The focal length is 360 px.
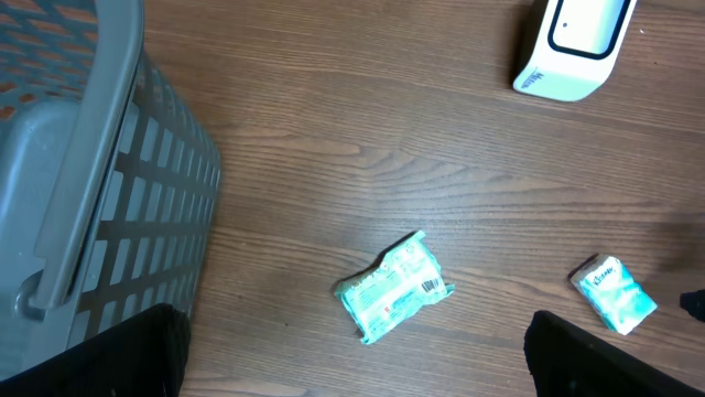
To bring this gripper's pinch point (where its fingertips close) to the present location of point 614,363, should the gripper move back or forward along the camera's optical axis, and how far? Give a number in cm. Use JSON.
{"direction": "back", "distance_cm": 2.9}

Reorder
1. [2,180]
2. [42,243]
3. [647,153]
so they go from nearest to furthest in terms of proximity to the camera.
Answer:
[42,243], [2,180], [647,153]

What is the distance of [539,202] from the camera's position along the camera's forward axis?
16.92 inches

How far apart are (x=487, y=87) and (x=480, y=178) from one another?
0.373 ft

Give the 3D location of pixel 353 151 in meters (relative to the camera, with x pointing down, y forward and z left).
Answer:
(-0.057, 0.427, 0.002)

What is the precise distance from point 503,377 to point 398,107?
1.113 ft

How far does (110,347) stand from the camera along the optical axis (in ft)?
0.227

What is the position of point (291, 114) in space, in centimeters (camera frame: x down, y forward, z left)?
(-10.2, 42.8, 7.6)

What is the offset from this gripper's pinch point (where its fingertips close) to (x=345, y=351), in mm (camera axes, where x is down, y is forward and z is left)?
(138, 310, 10)

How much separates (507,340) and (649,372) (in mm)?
394

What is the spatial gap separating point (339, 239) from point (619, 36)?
37.2cm

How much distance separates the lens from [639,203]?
43.5 centimetres

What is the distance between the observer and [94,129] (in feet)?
0.447

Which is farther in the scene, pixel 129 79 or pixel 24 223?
pixel 24 223

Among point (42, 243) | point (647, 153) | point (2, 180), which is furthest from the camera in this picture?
point (647, 153)

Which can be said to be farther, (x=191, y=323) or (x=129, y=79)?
(x=191, y=323)

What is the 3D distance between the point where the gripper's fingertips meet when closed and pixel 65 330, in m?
0.135

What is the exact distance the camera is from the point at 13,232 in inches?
14.98

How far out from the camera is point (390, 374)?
405 millimetres

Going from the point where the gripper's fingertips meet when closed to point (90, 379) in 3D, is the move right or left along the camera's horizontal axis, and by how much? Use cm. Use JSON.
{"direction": "left", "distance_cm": 4.7}

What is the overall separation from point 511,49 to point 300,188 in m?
0.316

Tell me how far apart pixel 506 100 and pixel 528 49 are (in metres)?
0.061

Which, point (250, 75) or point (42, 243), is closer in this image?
point (42, 243)

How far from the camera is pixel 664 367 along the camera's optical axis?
41.7 cm

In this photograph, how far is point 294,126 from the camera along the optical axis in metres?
0.427

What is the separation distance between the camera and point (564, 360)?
8.0cm

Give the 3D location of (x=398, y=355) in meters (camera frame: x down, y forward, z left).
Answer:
(0.177, 0.407, -0.049)
